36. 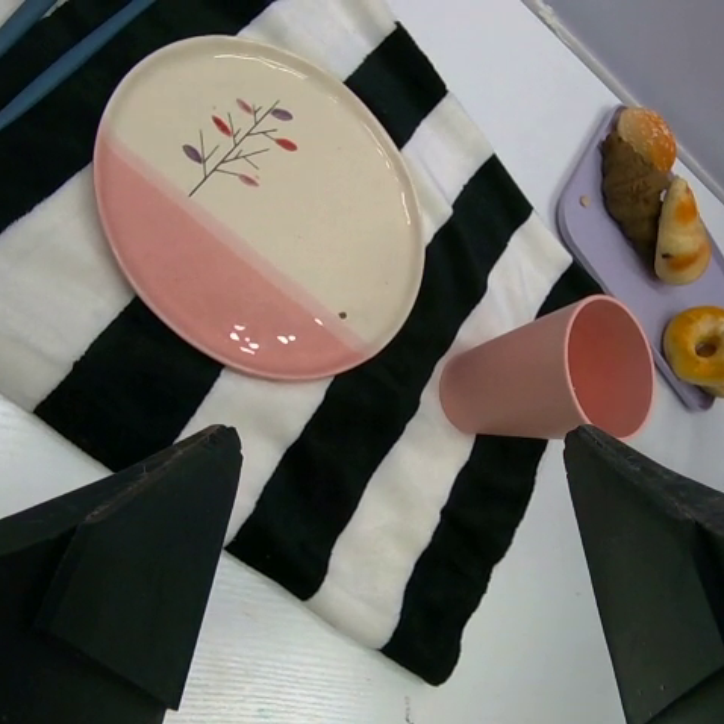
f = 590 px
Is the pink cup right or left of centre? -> right
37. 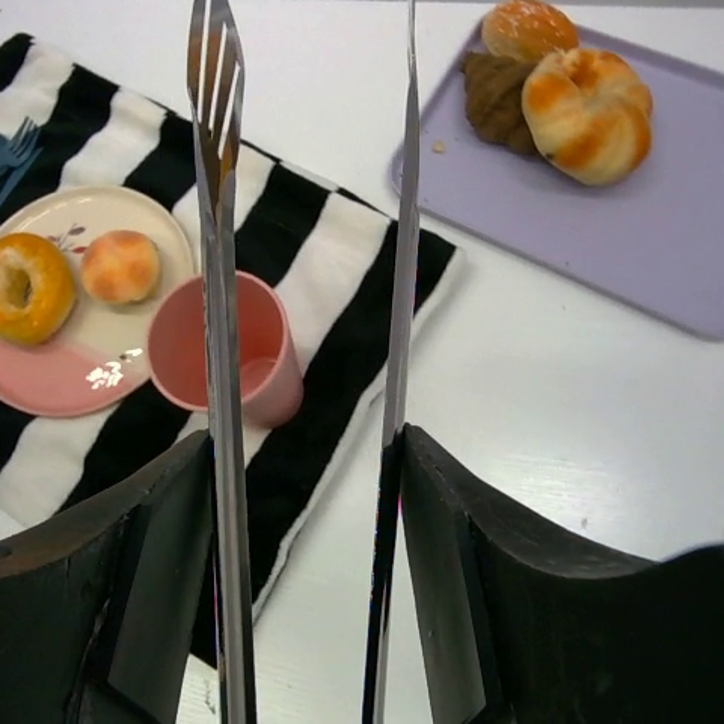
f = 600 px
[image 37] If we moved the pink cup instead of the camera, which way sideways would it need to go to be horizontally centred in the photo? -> right
